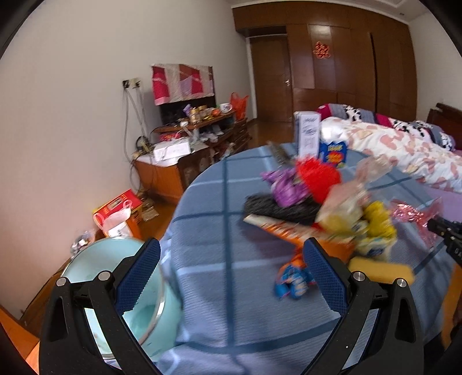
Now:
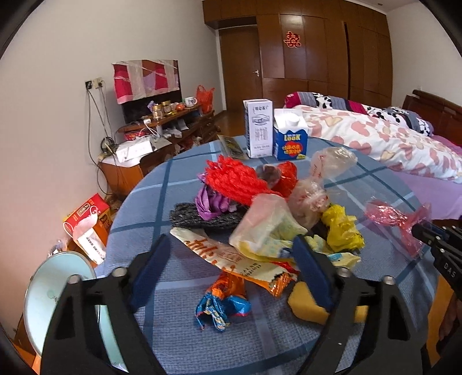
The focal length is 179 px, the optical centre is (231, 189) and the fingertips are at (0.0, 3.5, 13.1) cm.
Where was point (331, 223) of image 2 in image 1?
[374, 214]
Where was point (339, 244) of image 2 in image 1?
[378, 232]
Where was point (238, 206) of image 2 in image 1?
[309, 197]
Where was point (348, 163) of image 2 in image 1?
[385, 170]
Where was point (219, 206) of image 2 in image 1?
[299, 195]
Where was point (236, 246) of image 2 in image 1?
[322, 222]
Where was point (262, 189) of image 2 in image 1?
[336, 181]
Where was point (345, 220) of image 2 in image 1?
[383, 212]
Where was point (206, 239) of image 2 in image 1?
[284, 222]
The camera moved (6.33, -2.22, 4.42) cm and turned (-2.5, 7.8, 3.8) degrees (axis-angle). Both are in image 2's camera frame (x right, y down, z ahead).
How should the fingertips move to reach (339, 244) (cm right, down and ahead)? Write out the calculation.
In image 1: (378, 232)
Lens distortion: large, but it mostly cancels out here
With the camera's turn undone = (378, 232) rotated by (2.5, -7.8, -3.8) degrees = (342, 212)
Shift in y = 212 - 244 = -32 px
Pixels from centre = 212 - 189 = 23 px
Depth = (focal length × move down - pixels from centre × move ahead) / shift = (179 × (-2.22) - 23 × 4.42) / (-32) = (-397.38 - 101.66) / (-32) = -499.04 / (-32) = 15.6 cm
Right of the camera ≈ 11.3 cm
Down from the camera ≈ 5.7 cm
From the fingertips = (right, down, depth) - fingertips = (11.3, 5.7, 15.6) - (0.0, 3.5, 13.1) = (11.3, 2.2, 2.5) cm
Between the fingers? no
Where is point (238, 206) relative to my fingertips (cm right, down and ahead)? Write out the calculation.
In image 1: (309, 197)
Lens distortion: too large to triangulate
Estimated depth ≈ 21.7 cm
Right of the camera = (x - centre x) × depth / focal length = (238 - 231) × 21.7 / 179 = 0.8 cm
Down from the camera = (y - centre y) × depth / focal length = (206 - 189) × 21.7 / 179 = 2.1 cm
From the fingertips = (right, down, depth) - fingertips = (0.8, 2.1, 21.7) - (0.0, 3.5, 13.1) = (0.8, -1.4, 8.6) cm
Between the fingers? no
